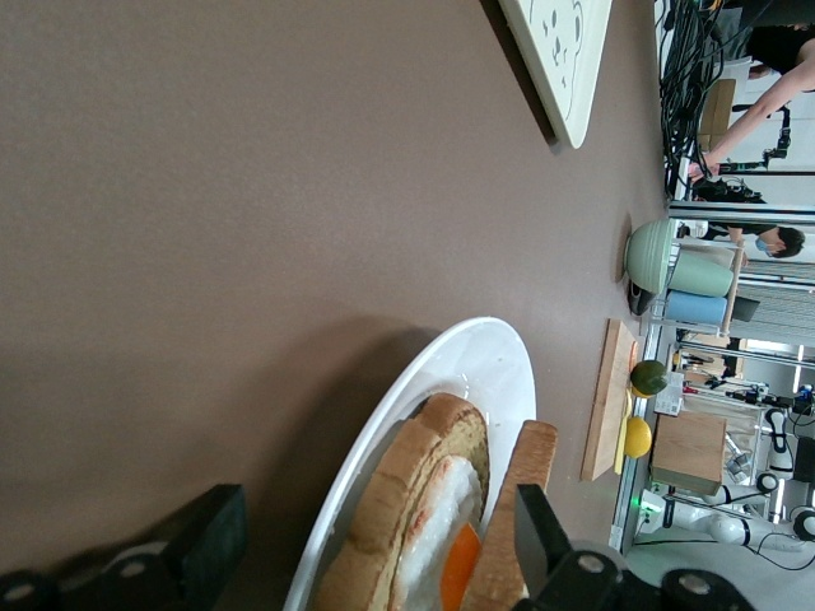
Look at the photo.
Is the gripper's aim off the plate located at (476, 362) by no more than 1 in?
No
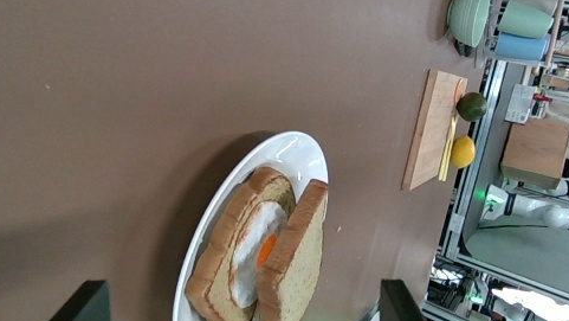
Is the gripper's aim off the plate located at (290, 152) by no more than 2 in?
Yes
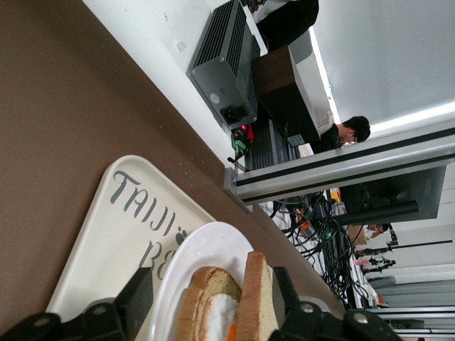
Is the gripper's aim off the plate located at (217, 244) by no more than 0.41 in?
No
